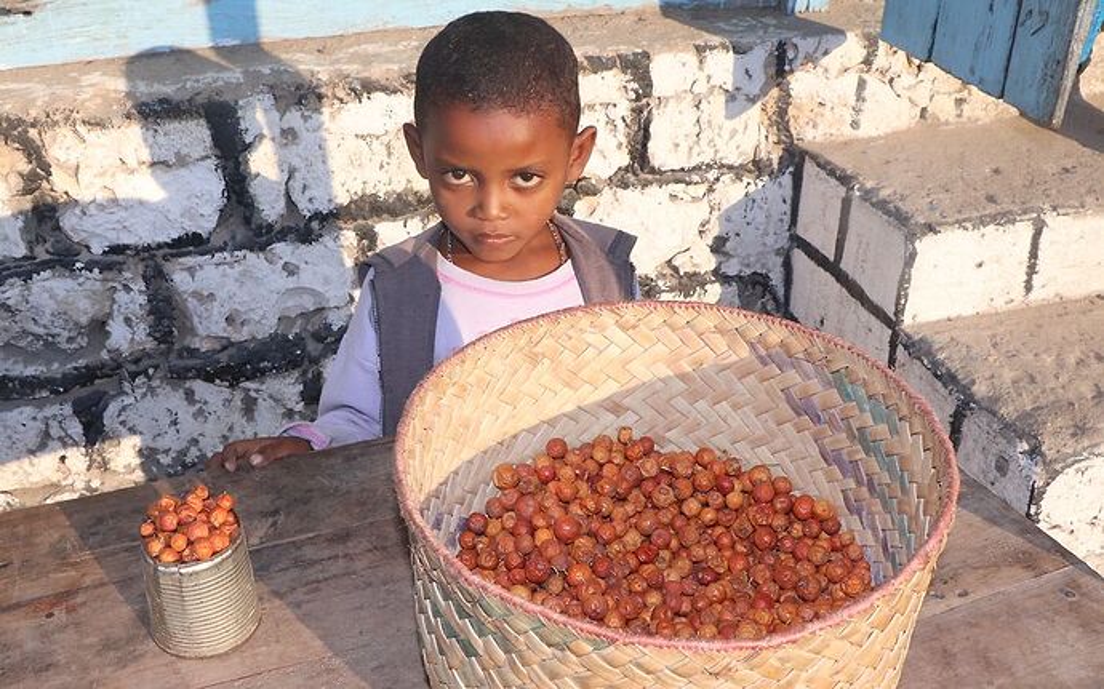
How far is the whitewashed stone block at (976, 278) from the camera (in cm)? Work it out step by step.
Endpoints: (904, 322), (1032, 221)
Real size ≈ 39.0 cm
Size in the image = √((1032 - 904)² + (322 - 221)²) = 163 px
Focal length ≈ 1040 px
Depth = focal length · real size / size in the image = 1040 · 39.0 / 163 = 248.8 cm
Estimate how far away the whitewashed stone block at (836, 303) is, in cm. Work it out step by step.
Endpoints: (791, 279), (889, 356)
Real size ≈ 33.8 cm
Size in the image = √((889 - 791)² + (356 - 279)²) = 125 px
Depth = focal length · real size / size in the image = 1040 · 33.8 / 125 = 281.2 cm
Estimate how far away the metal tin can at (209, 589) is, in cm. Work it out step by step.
Endpoints: (243, 530), (166, 653)
Real size ≈ 17.0 cm
Size in the image = √((243 - 166)² + (653 - 530)²) = 145 px
Depth = focal length · real size / size in the image = 1040 · 17.0 / 145 = 121.9 cm
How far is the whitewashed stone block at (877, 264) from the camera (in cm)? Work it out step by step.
Endpoints: (855, 198), (894, 315)
Real size ≈ 30.3 cm
Size in the image = √((894 - 855)² + (315 - 198)²) = 123 px
Depth = focal length · real size / size in the image = 1040 · 30.3 / 123 = 256.2 cm
